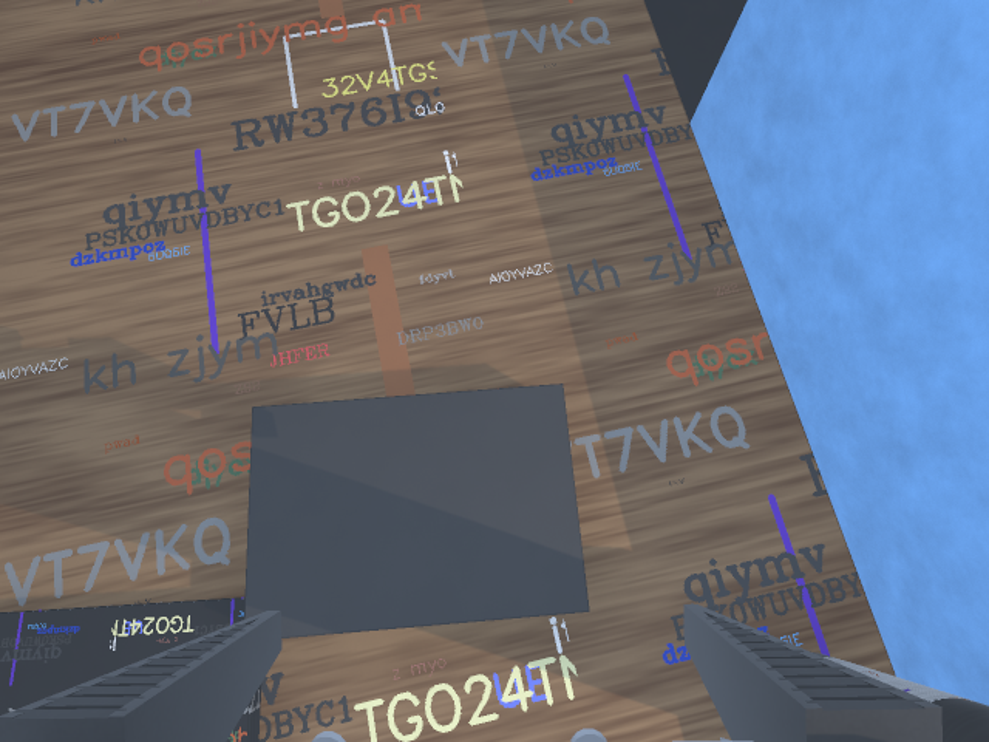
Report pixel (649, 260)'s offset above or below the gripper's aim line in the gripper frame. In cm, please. 12.7 centimetres up.
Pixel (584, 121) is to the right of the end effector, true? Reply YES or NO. YES
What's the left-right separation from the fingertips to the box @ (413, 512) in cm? 3.8 centimetres left, roughly.
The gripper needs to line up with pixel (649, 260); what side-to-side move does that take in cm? 9.4 centimetres right to line up with pixel (649, 260).
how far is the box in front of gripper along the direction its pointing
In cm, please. Close to 14.1 centimetres.
